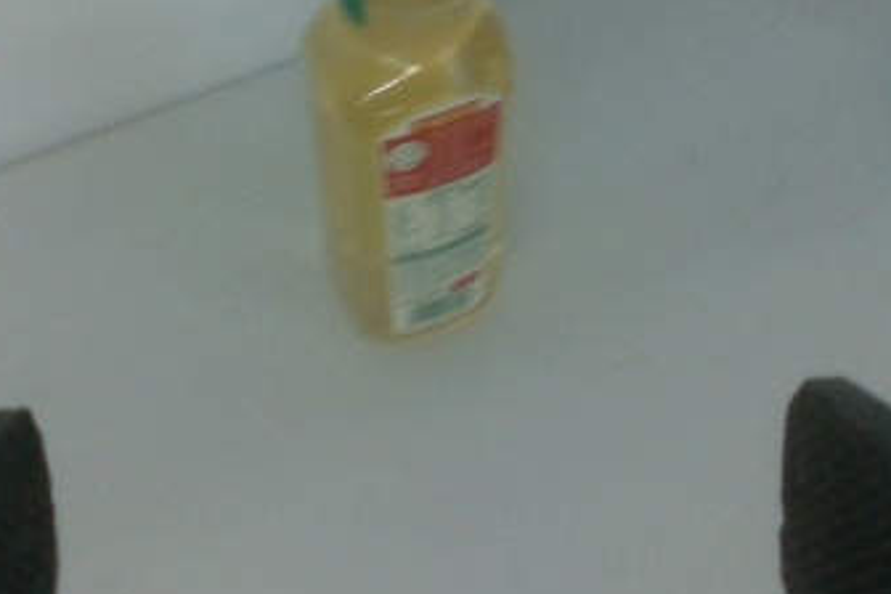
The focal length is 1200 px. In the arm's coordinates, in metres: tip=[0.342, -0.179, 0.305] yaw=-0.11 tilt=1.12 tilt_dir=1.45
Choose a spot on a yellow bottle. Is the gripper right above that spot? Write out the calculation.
Yellow bottle: at (409, 110)
Where the gripper would land: below the picture
Offset right in the picture ≈ 0.002 m
Offset up in the picture ≈ 0.206 m
Picture right, in the arm's axes = (cos(yaw), sin(yaw)) = (cos(-0.11), sin(-0.11)) = (0.994, -0.110)
Picture up, in the arm's axes = (-sin(yaw), cos(yaw)) = (0.110, 0.994)
Move = offset right · picture right + offset up · picture up = 0.002 · (0.994, -0.110) + 0.206 · (0.110, 0.994) = (0.025, 0.205) m
Target = tip + move = (0.342, -0.179) + (0.025, 0.205) = (0.367, 0.026) m
Length of the move = √(0.025² + 0.205²) = 0.207 m
Lined up (within 0.02 m)? 0.207 ≥ 0.02, so no
